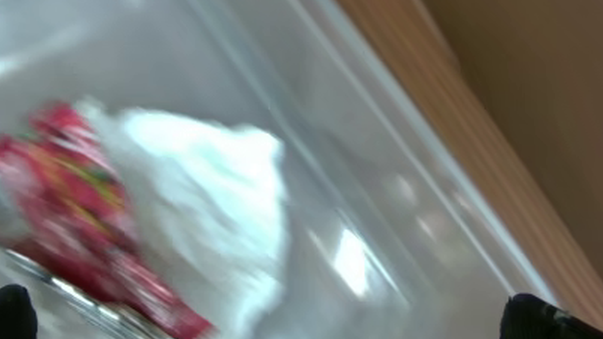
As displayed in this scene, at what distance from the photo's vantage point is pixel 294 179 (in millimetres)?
299

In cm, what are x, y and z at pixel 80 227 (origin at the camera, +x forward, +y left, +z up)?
(21.4, 9.9, -2.6)

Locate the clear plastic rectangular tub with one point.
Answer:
[419,191]

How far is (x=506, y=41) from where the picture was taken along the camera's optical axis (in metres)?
0.31

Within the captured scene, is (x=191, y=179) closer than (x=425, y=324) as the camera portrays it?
Yes

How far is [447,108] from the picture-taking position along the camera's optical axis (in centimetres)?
34.8

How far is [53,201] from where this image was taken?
215 mm

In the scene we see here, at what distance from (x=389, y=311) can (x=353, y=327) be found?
0.081 ft

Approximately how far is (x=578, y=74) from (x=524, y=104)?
0.05 meters

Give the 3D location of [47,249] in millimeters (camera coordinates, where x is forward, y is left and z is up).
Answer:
(210, 112, -36)

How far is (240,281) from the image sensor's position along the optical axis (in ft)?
0.79

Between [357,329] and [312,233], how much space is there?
0.06 m

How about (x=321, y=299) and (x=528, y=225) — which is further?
(x=528, y=225)

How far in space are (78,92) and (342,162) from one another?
0.16 m

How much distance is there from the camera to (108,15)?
287mm

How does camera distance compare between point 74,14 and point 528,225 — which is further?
point 528,225

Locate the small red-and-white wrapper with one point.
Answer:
(75, 230)

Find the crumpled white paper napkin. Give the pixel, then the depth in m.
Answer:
[216,191], 0.255 m

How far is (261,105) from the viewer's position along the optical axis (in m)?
0.30

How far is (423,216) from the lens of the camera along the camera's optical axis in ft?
0.97
